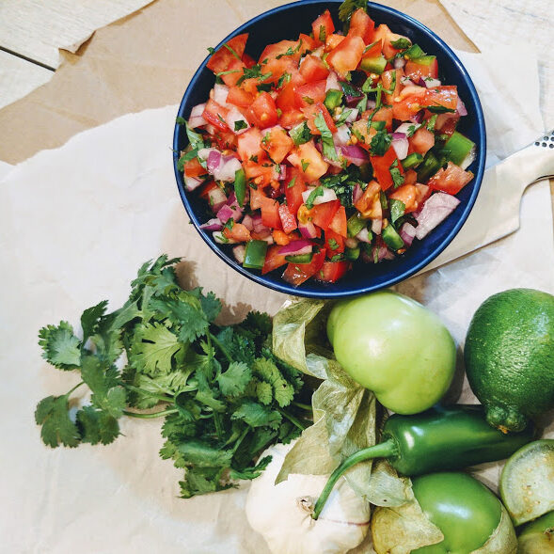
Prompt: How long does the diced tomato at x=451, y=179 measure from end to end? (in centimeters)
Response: ~1.9cm

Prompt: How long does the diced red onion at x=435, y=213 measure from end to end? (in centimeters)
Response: ~2.3cm

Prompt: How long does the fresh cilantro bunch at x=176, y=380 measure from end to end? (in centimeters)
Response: ~13.0cm

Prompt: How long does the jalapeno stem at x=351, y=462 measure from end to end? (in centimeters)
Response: ~5.0cm

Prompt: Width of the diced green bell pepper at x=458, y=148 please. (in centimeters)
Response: ~1.4cm

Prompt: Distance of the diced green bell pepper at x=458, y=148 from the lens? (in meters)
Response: ~0.369m

